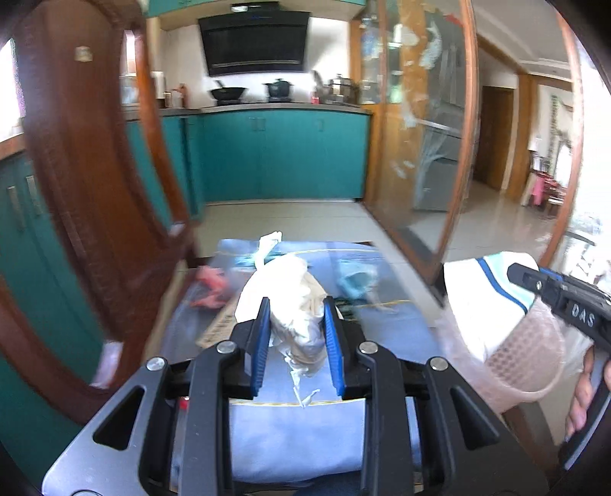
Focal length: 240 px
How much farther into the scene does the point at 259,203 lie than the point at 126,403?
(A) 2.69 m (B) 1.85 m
B
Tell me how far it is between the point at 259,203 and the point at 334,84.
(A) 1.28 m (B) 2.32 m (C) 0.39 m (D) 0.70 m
A
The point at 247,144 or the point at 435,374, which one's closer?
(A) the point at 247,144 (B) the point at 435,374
B
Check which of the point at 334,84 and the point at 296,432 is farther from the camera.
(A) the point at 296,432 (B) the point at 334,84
B
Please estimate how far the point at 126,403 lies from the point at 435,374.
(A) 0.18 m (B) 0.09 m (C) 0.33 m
B
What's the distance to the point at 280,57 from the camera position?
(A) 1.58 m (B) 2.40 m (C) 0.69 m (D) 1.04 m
A
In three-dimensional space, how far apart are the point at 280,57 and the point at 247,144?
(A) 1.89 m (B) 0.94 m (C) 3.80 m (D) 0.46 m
B
